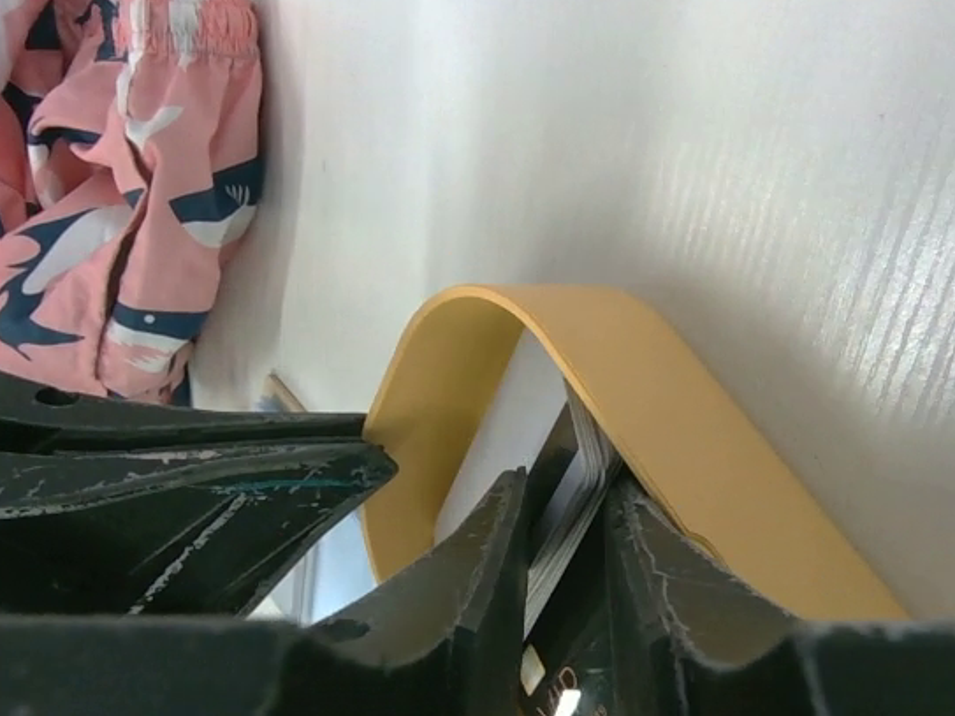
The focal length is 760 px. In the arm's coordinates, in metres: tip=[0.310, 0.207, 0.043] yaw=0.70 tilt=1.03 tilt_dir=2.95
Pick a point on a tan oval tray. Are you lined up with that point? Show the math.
Tan oval tray: at (711, 470)
Where the gripper would land, going straight down: (570, 483)
Error right in the image ≈ 0.026 m
Error up in the image ≈ 0.007 m
Image right, in the arm's axes = (cos(yaw), sin(yaw)) = (cos(0.70), sin(0.70)) = (0.765, 0.644)
Image up, in the arm's axes = (-sin(yaw), cos(yaw)) = (-0.644, 0.765)
Move = error right × image right + error up × image up = 0.026 × (0.765, 0.644) + 0.007 × (-0.644, 0.765) = (0.015, 0.022) m
New position = tip + move = (0.310, 0.207) + (0.015, 0.022) = (0.325, 0.229) m
Distance to move = √(0.015² + 0.022²) = 0.027 m
Lined up (within 0.02 m)? 0.027 ≥ 0.02, so no
